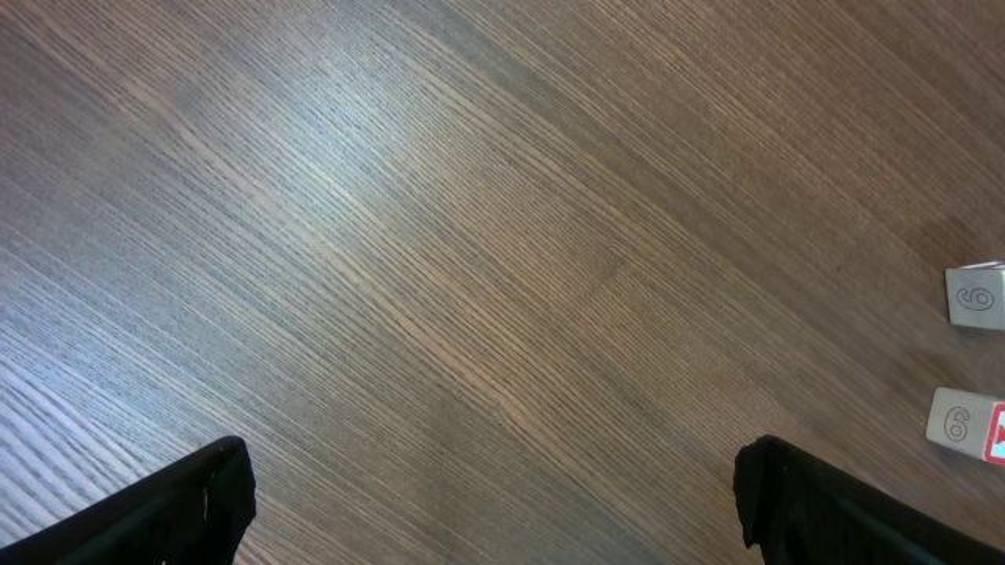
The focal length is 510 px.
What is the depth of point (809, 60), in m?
0.265
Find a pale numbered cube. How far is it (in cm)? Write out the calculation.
Pixel: (975, 281)
Opposite edges: (975, 266), (975, 327)
Span in pixels = 327 - 266 = 61 px
Real span ≈ 3.2 cm
Depth = focal length * real span / span in pixels = 510 * 3.2 / 61 = 26.8 cm
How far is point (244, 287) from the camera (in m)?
0.240
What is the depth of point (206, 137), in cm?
23.7
